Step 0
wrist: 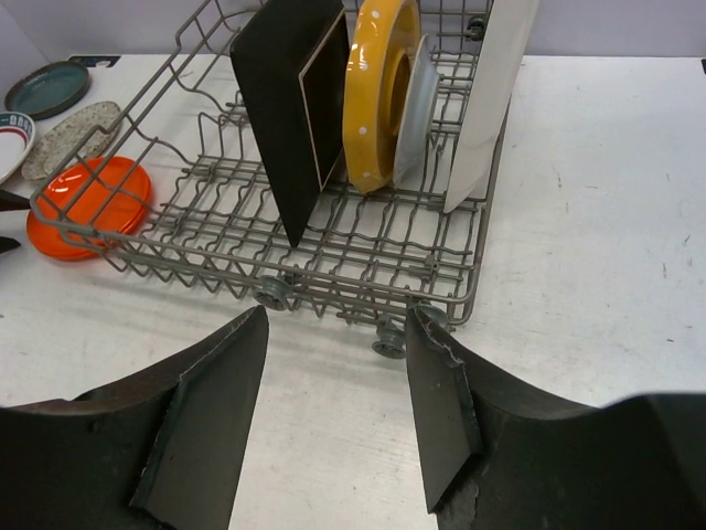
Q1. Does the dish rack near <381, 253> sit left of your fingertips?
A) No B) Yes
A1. A

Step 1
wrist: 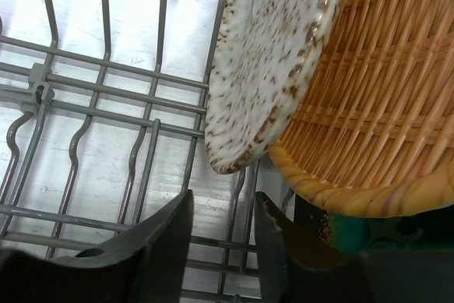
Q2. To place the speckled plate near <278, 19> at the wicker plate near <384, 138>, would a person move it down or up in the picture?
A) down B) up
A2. A

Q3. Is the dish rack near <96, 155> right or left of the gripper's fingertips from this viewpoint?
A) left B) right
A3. A

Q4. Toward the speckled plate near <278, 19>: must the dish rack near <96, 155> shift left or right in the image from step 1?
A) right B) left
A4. A

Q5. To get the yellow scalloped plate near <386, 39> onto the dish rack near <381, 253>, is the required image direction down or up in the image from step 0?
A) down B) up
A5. A

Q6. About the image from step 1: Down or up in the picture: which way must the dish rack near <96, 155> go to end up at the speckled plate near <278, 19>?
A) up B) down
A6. A

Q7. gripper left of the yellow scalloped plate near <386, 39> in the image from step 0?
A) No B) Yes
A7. B

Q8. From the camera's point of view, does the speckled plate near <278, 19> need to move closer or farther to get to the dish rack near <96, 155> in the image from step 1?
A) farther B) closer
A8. A

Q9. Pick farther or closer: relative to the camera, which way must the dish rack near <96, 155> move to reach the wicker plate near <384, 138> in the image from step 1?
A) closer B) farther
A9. A

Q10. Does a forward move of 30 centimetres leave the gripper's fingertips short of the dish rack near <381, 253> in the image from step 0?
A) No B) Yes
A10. A

